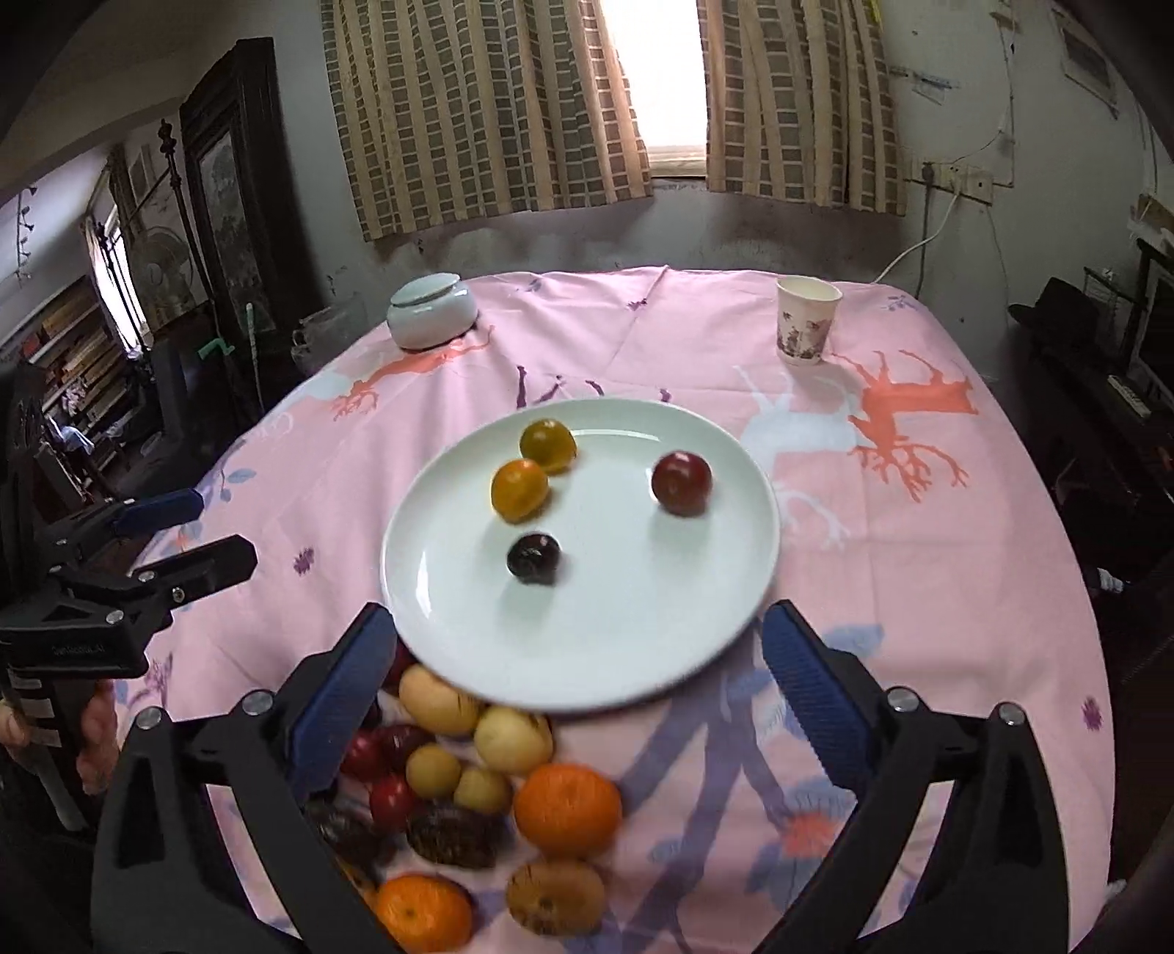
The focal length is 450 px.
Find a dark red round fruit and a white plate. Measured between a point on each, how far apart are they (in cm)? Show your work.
Dark red round fruit: pixel (682, 478), depth: about 28.5 cm
White plate: pixel (654, 591), depth: about 26.2 cm
Gap across the image: about 7.0 cm
Depth gap = 28.5 - 26.2 = 2.3 cm
Straight-line distance = sqrt(gap across the image^2 + depth gap^2) = sqrt(7.0^2 + 2.3^2) = 7.4 cm
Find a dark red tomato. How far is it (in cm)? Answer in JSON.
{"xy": [393, 803], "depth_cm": 16.1}
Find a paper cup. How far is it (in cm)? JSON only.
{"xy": [808, 303], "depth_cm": 37.9}
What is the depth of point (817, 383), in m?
0.398
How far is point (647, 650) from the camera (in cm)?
23.2
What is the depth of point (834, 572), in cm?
24.7
